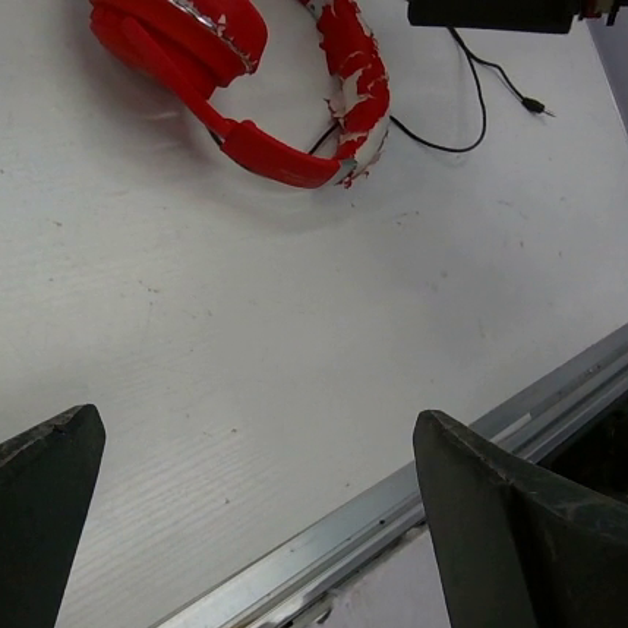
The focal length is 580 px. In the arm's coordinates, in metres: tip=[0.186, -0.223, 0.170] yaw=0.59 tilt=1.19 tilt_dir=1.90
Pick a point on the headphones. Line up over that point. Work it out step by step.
Headphones: pixel (236, 66)
Going straight down, the gripper lands at: (96, 453)
Offset right in the picture ≈ 0.037 m
Offset up in the picture ≈ 0.186 m
Picture right, in the arm's axes = (cos(yaw), sin(yaw)) = (cos(0.59), sin(0.59)) = (0.831, 0.556)
Picture up, in the arm's axes = (-sin(yaw), cos(yaw)) = (-0.556, 0.831)
Move = offset right × picture right + offset up × picture up = 0.037 × (0.831, 0.556) + 0.186 × (-0.556, 0.831) = (-0.073, 0.175) m
New position = tip + move = (0.186, -0.223) + (-0.073, 0.175) = (0.113, -0.048) m
Distance to move = √((-0.073)² + 0.175²) = 0.190 m
Lined up to begin with (within 0.02 m)? 0.190 ≥ 0.02, so no
